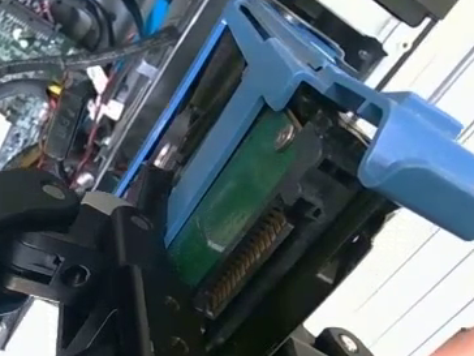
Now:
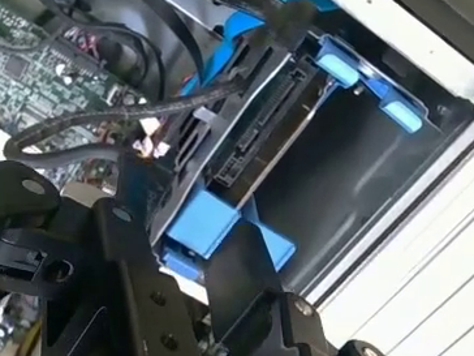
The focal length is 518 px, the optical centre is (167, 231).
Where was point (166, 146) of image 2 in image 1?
[116, 105]
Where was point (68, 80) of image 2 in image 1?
[25, 44]
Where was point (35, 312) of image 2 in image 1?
hidden
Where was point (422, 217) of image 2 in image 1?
hidden
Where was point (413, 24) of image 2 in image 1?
out of view
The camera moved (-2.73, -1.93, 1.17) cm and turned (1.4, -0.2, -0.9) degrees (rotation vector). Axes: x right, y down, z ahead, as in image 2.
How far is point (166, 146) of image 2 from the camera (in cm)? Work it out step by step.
Same point in image 1: (116, 105)
Lens distortion: small
Without the rotation = (116, 105) rotated by (-1.4, 0.2, 0.9) degrees = (120, 118)
Disparity in x = 120 − 166 = -46 px
Pixels from centre = 120 − 167 = -47 px
Depth = (focal length × move right − pixels from centre × move ahead) / disparity = (518 × (-2.73) − (-47) × 1.17) / (-46) = (-1414.14 − (-54.99)) / (-46) = -1359.15 / (-46) = 29.5 cm
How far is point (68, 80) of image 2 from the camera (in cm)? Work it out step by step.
Same point in image 1: (25, 44)
Lens distortion: small
Without the rotation = (25, 44) rotated by (-1.4, 0.2, 0.9) degrees = (31, 56)
Disparity in x = 31 − 68 = -37 px
Pixels from centre = 31 − 167 = -136 px
Depth = (focal length × move right − pixels from centre × move ahead) / disparity = (518 × (-2.73) − (-136) × 1.17) / (-37) = (-1414.14 − (-159.12)) / (-37) = -1255.02 / (-37) = 33.9 cm
